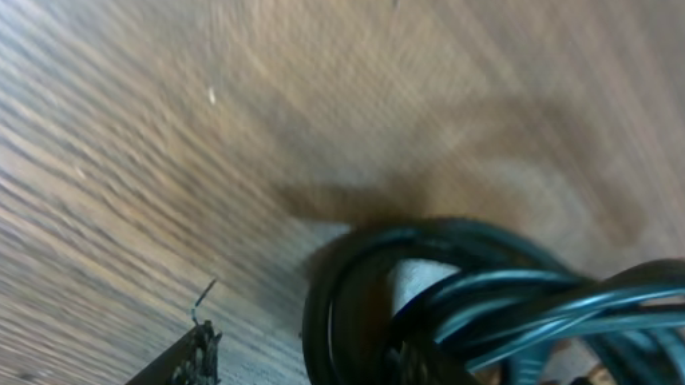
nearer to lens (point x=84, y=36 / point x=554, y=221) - point x=84, y=36
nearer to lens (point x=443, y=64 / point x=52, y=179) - point x=52, y=179
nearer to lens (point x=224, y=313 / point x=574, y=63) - point x=224, y=313
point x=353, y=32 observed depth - 106 millimeters
